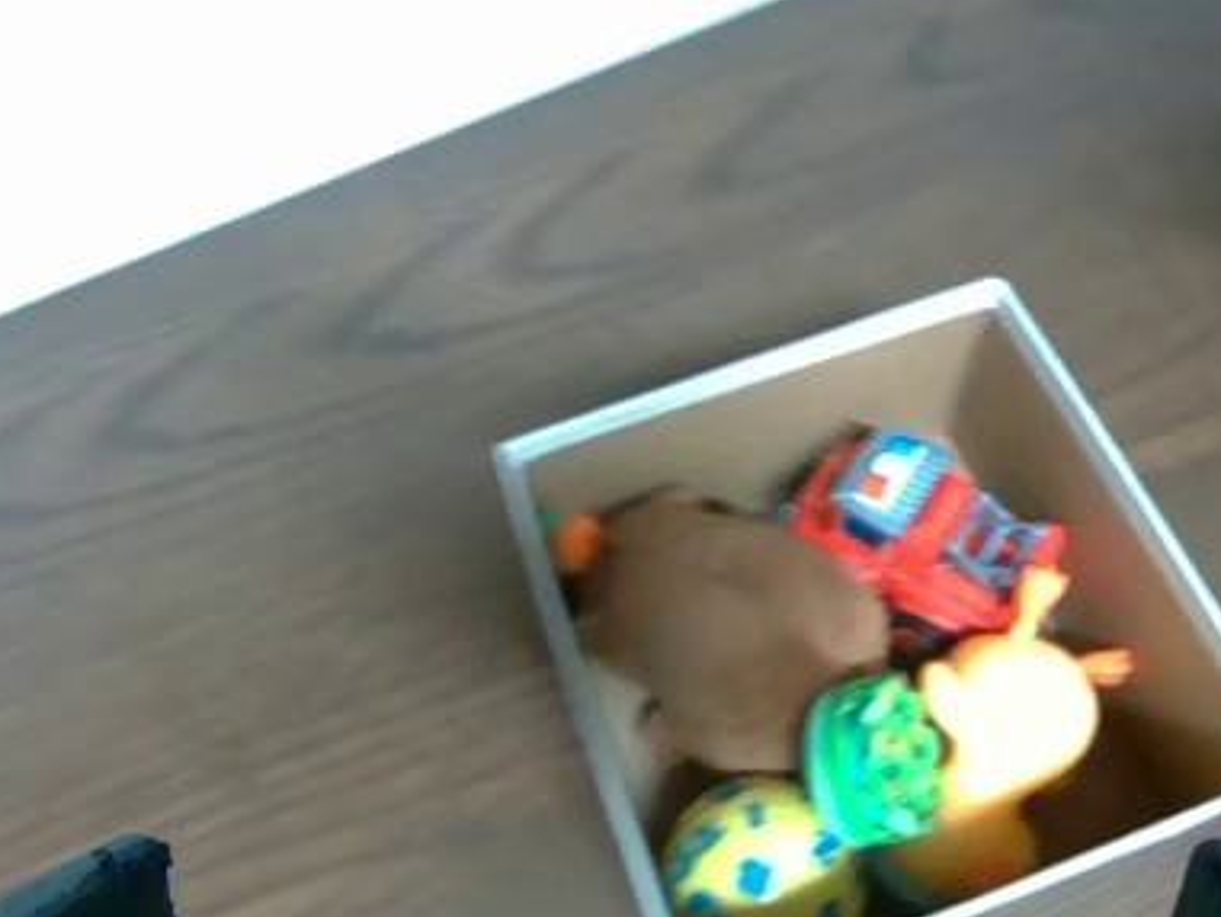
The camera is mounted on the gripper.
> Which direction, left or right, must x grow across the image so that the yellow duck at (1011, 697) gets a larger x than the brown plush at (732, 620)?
Right
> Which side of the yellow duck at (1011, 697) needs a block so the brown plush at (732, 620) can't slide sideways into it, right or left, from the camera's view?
Left
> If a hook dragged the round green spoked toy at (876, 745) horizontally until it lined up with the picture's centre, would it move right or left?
Left
